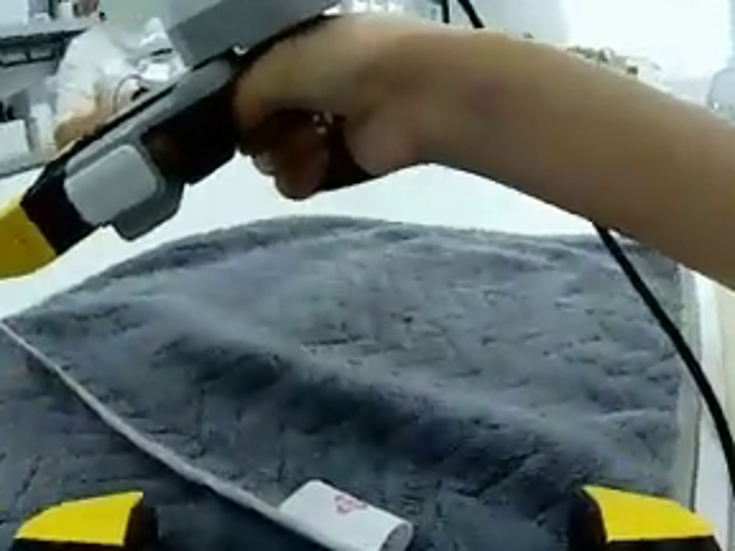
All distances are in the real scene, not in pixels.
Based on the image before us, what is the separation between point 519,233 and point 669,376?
0.191 metres

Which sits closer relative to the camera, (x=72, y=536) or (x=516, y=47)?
(x=72, y=536)

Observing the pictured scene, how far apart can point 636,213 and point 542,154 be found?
38mm

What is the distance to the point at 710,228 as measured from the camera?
0.497 ft

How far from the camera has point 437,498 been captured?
14.1 cm

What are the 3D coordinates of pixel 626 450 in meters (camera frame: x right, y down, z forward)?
(0.079, 0.053, 0.144)

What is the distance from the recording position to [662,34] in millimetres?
4264

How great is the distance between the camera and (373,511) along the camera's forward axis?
12.5 cm

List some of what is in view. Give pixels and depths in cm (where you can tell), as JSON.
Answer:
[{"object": "black cable", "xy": [692, 368]}, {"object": "small white label", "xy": [348, 524], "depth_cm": 12.3}, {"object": "dark grey towel", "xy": [373, 353], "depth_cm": 22.2}]

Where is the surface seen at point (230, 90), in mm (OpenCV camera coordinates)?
(-49, -67, 184)

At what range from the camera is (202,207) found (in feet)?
1.686

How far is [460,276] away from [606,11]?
546.5 centimetres

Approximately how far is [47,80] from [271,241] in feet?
9.439

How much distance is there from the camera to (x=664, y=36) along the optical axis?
4.260 m

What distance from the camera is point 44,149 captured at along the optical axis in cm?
214.2

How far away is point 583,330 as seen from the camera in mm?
228

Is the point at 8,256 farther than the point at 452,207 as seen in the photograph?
No

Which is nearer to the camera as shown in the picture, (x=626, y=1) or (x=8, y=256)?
(x=8, y=256)
